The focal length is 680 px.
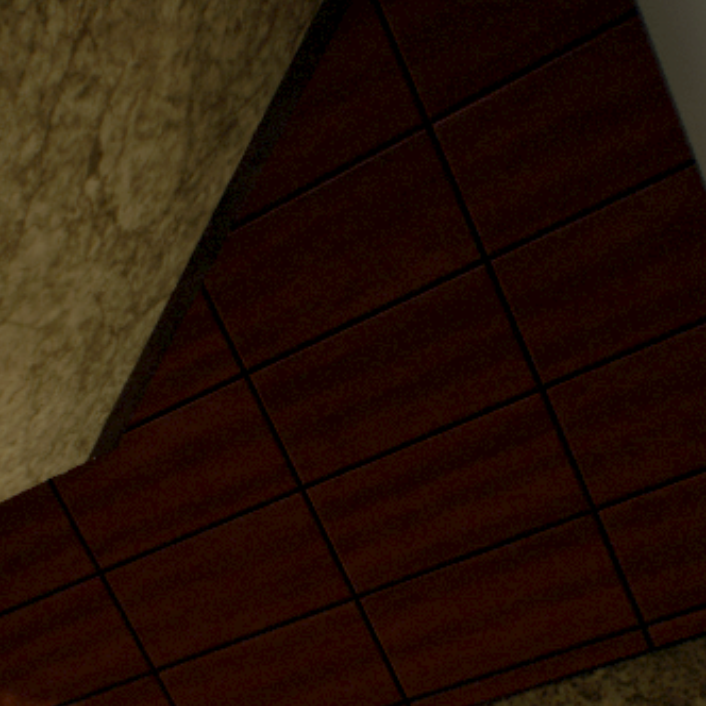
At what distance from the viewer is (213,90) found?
1.94 metres

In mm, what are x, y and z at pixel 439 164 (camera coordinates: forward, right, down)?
(2436, 305, -639)

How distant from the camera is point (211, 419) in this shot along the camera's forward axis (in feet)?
8.91

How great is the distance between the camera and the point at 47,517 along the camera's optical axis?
2.92m

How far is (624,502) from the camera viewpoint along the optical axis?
2.43 m

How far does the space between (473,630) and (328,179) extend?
5.94ft

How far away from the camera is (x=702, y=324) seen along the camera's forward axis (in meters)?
2.31

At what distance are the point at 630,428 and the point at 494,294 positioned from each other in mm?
689

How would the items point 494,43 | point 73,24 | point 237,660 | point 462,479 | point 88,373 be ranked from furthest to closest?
point 237,660 → point 462,479 → point 494,43 → point 88,373 → point 73,24

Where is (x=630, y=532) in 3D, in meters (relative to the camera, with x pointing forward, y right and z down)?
(2.43, 1.04, 0.67)

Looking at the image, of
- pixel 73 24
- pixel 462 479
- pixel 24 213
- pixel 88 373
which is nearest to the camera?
pixel 73 24

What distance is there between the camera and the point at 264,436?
2679 millimetres

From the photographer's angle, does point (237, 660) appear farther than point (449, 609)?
Yes

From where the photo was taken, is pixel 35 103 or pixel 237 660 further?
pixel 237 660

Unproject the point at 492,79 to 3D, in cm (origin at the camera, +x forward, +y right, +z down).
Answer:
(237, 47, -90)

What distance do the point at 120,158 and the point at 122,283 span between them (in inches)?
18.2

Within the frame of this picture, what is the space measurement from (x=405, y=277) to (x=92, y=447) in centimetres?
132

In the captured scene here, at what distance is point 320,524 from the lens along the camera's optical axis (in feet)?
8.77

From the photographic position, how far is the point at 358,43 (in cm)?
245

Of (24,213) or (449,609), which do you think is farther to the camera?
(449,609)

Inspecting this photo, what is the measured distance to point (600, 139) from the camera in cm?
232

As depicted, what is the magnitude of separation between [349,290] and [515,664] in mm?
1611

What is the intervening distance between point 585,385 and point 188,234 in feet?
4.80
